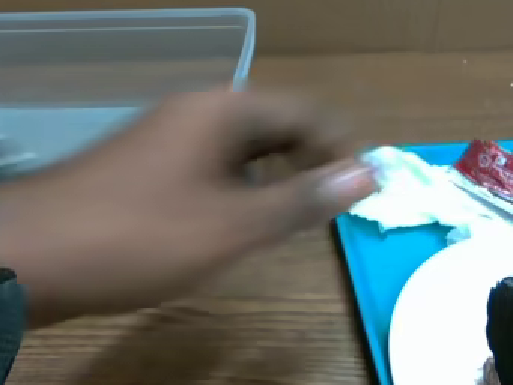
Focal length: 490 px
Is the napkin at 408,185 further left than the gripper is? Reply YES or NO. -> NO
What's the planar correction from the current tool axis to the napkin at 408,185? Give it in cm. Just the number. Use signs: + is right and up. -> (10.5, -12.0)
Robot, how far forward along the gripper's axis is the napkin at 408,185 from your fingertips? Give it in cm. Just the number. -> 22.1
